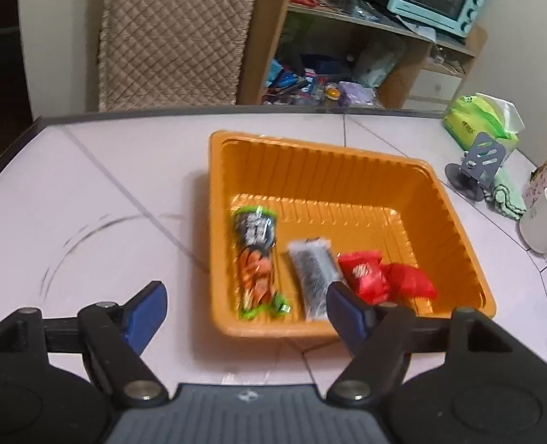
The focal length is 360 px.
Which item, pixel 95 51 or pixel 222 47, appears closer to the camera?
pixel 222 47

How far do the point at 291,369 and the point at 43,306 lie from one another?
8.65 inches

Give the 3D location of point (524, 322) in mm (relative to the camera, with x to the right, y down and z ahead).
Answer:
(347, 143, 389)

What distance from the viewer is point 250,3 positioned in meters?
0.888

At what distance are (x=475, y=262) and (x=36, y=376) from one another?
15.00 inches

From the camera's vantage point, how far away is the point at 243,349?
0.943ft

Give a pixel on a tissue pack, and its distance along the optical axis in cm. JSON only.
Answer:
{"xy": [479, 120], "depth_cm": 58.9}

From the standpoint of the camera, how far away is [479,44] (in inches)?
44.40

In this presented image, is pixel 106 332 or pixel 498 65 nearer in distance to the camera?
pixel 106 332

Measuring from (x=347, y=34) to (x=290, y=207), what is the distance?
1227 millimetres

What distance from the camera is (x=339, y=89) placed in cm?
121.3

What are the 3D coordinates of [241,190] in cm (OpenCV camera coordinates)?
(-3.5, -3.5, 39.1)

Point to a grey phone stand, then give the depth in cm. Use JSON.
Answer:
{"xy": [479, 165], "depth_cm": 49.8}

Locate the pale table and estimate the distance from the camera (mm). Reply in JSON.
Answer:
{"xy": [65, 204], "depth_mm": 324}

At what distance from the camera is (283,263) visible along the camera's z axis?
1.155ft

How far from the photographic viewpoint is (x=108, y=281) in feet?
0.948

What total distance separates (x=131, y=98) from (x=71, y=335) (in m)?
1.053

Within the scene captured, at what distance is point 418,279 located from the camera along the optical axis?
330 millimetres

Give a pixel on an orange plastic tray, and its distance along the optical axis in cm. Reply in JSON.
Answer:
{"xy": [319, 148], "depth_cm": 37.9}

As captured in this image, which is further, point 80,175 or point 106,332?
point 80,175

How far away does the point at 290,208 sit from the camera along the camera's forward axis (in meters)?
0.402
